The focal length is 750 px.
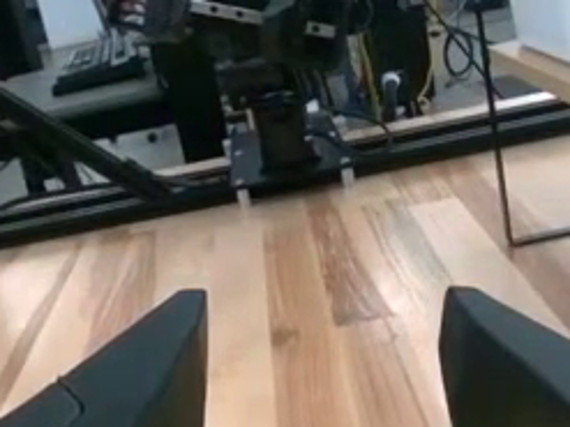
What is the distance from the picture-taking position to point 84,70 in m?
1.227

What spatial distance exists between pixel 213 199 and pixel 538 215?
0.310m

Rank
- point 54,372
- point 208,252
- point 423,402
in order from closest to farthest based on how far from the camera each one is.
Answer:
point 423,402 → point 54,372 → point 208,252

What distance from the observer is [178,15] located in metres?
0.560

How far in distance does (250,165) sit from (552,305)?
1.215ft

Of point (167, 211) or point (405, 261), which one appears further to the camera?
point (167, 211)

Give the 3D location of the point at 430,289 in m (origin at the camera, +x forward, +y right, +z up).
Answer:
(0.499, 0.095, -0.050)

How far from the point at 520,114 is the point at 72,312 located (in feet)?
1.572

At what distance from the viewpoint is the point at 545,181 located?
0.637m

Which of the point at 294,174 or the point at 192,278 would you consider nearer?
the point at 192,278

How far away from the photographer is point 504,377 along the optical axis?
0.281ft

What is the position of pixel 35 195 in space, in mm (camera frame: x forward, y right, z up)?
(807, -275, 20)

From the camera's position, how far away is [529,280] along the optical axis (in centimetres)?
48.6

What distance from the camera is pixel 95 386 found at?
0.238 ft

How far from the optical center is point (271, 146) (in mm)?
741

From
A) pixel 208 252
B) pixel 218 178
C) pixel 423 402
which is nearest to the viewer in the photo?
pixel 423 402

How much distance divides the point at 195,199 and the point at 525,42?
376 millimetres

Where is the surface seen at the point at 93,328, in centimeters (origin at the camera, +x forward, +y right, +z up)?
(52.4, -13.6, -8.1)

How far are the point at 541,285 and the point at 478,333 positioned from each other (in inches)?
16.28

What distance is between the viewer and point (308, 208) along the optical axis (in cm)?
67.2

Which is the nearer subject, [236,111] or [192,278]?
[192,278]

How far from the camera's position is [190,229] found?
0.673 metres

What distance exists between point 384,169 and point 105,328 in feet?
1.088
